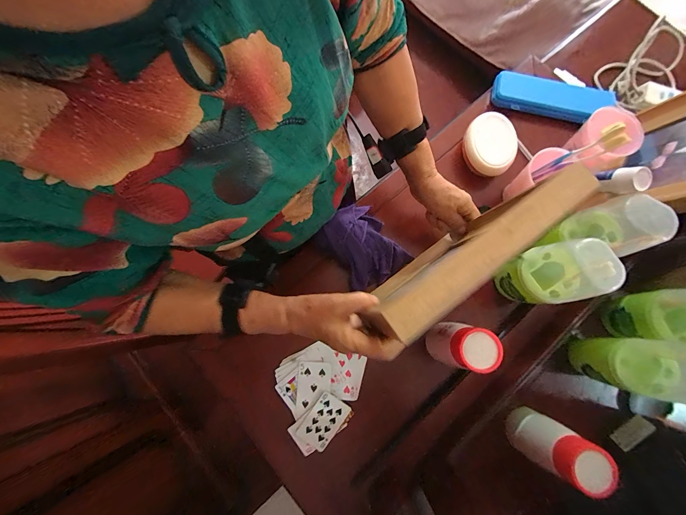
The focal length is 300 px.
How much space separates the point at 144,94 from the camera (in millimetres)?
175

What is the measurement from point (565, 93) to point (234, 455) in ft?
4.32

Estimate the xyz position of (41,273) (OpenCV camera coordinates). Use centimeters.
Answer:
(-24.6, 1.3, 24.1)

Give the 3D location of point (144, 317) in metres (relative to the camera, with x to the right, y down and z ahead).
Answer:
(-0.231, 0.069, 0.343)

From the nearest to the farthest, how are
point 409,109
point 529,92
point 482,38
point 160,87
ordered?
point 160,87, point 409,109, point 529,92, point 482,38

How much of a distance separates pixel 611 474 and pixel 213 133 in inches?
22.92

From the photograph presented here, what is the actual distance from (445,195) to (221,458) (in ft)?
3.32

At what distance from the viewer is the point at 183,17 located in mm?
158

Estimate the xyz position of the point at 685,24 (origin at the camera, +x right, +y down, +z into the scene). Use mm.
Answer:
(997, -676, 866)

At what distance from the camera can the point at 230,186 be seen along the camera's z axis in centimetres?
25.9

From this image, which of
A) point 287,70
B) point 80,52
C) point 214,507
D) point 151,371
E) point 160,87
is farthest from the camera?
point 214,507

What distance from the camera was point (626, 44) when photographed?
2.636ft

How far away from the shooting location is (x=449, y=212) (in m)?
0.48

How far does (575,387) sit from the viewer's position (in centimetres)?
53.1

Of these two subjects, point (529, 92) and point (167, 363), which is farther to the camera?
point (167, 363)

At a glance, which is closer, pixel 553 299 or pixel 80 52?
pixel 80 52

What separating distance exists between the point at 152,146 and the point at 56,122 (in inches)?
1.89

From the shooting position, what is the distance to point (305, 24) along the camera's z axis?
22.7 cm

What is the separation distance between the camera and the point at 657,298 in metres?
0.45

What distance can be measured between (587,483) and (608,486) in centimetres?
2.2

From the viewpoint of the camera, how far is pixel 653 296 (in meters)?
0.46

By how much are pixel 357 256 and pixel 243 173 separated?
0.992 ft

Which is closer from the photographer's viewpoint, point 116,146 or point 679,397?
point 116,146
